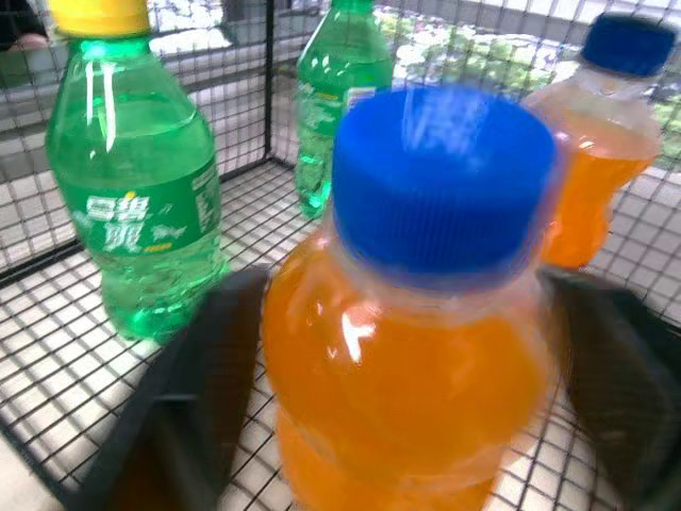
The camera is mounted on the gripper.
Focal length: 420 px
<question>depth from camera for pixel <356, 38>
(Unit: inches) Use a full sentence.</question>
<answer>The camera sees pixel <356, 38> at a depth of 9.7in.</answer>
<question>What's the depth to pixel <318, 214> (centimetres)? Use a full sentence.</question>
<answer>The camera is separated from pixel <318, 214> by 30.9cm.</answer>
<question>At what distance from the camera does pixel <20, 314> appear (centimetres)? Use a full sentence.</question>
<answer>From where the picture was taken, pixel <20, 314> is about 22.1cm away.</answer>
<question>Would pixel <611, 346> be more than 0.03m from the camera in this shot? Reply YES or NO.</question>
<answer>YES.</answer>
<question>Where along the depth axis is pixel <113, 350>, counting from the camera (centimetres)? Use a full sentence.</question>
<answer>Pixel <113, 350> sits 21.1cm from the camera.</answer>
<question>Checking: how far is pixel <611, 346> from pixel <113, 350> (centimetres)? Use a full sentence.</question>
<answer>The distance from pixel <611, 346> to pixel <113, 350> is 21.5cm.</answer>
